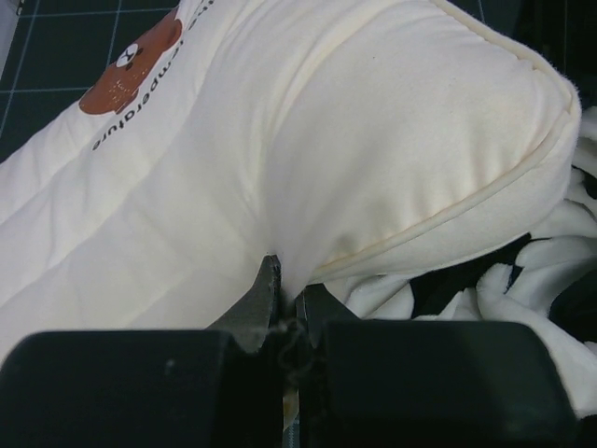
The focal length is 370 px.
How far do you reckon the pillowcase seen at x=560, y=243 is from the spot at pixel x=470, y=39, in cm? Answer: Roughly 23.3 cm in a straight line.
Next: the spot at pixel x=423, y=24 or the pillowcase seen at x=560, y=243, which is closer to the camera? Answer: It's the spot at pixel x=423, y=24.
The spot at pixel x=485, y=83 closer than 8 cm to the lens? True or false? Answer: false
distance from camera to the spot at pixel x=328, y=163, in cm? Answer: Looks like 12.9 cm.
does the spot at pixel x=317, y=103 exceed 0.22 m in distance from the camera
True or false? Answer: false
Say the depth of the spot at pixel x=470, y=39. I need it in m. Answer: 0.122 m or so.
